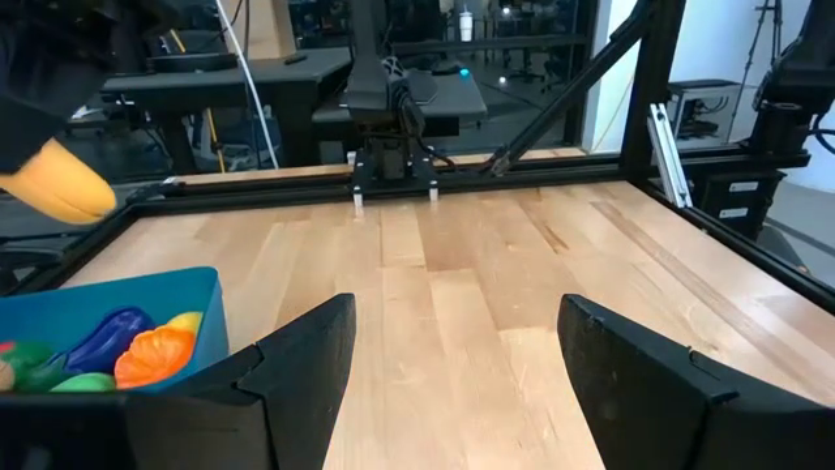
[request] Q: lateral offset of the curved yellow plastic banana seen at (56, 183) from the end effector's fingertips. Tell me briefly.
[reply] Just about 20.7 centimetres left.
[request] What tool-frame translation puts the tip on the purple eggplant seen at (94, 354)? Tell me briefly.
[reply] Move 22.4 centimetres left, 10.8 centimetres down and 13.4 centimetres forward.
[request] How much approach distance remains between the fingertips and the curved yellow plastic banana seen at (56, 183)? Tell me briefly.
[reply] Approximately 12.5 centimetres.
